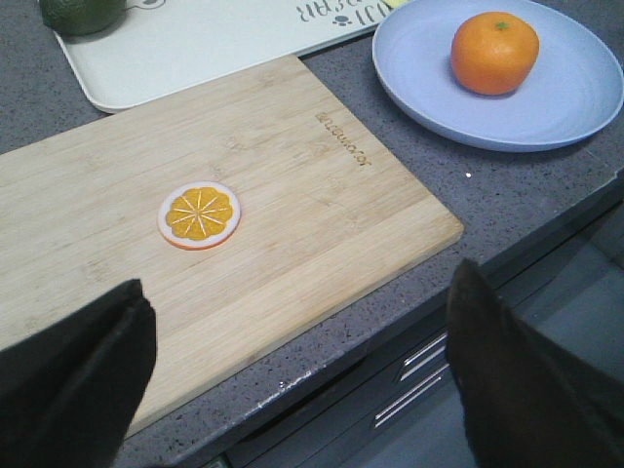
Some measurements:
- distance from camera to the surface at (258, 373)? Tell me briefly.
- Seen from the camera, the surface at (258, 373) lies at a depth of 288 mm.
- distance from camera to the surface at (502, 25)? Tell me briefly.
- Seen from the camera, the surface at (502, 25) lies at a depth of 411 mm.
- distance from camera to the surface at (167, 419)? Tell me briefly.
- Seen from the camera, the surface at (167, 419) lies at a depth of 270 mm.
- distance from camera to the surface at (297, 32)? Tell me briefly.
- Seen from the camera, the surface at (297, 32) lies at a depth of 499 mm.
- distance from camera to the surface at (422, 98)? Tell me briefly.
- Seen from the camera, the surface at (422, 98) lies at a depth of 438 mm.
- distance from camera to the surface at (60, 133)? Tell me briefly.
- Seen from the camera, the surface at (60, 133) lies at a depth of 405 mm.
